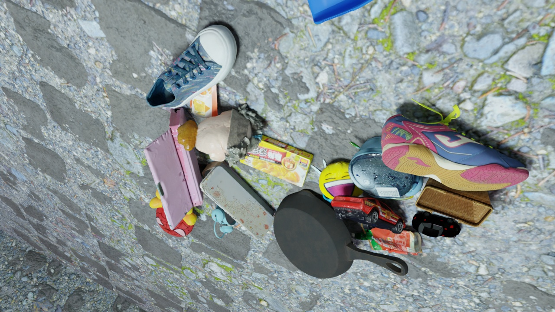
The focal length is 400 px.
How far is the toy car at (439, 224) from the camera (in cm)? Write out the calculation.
Opposite edges: (412, 219), (459, 232)
True size across the view ≈ 9.9 cm
Apparent size = √((459 − 412)² + (232 − 219)²) = 49 px
Distance = focal length × true size ÷ apparent size = 400 × 9.9 ÷ 49 = 80.8 cm
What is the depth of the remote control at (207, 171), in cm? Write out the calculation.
Opposite edges: (225, 162), (200, 187)
True size across the view ≈ 9.5 cm
Apparent size = √((225 − 200)² + (187 − 162)²) = 35 px
Distance = focal length × true size ÷ apparent size = 400 × 9.5 ÷ 35 = 108.6 cm
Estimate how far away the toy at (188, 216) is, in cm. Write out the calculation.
Opposite edges: (149, 203), (193, 226)
True size across the view ≈ 15.0 cm
Apparent size = √((193 − 149)² + (226 − 203)²) = 50 px
Distance = focal length × true size ÷ apparent size = 400 × 15.0 ÷ 50 = 120.0 cm
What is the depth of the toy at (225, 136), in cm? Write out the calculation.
Opposite edges: (184, 149), (263, 124)
True size across the view ≈ 16.7 cm
Apparent size = √((263 − 184)² + (149 − 124)²) = 83 px
Distance = focal length × true size ÷ apparent size = 400 × 16.7 ÷ 83 = 80.5 cm
